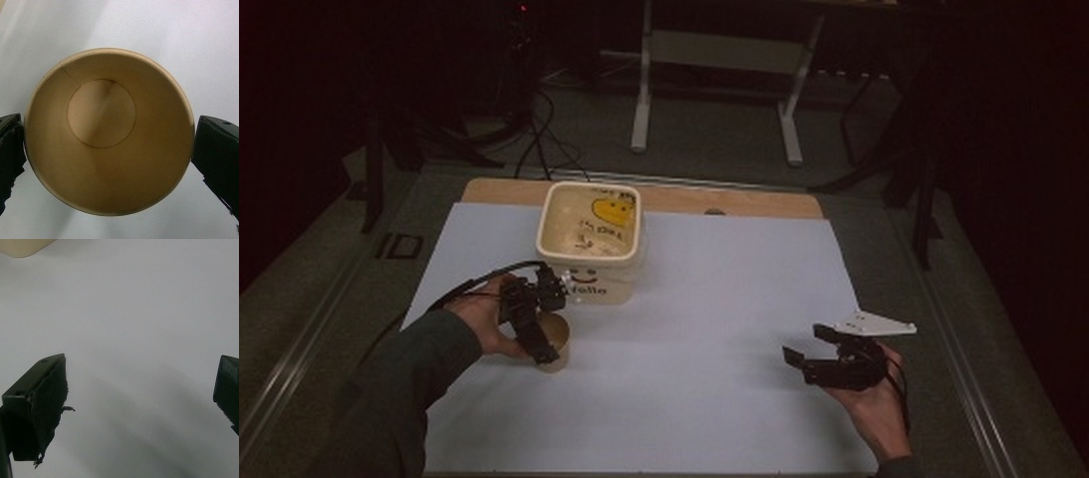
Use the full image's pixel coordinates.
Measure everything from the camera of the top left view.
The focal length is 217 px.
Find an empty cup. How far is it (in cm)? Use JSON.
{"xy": [109, 131], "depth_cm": 16.8}
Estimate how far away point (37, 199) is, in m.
0.186
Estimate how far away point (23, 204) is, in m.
0.187
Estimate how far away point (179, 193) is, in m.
0.182
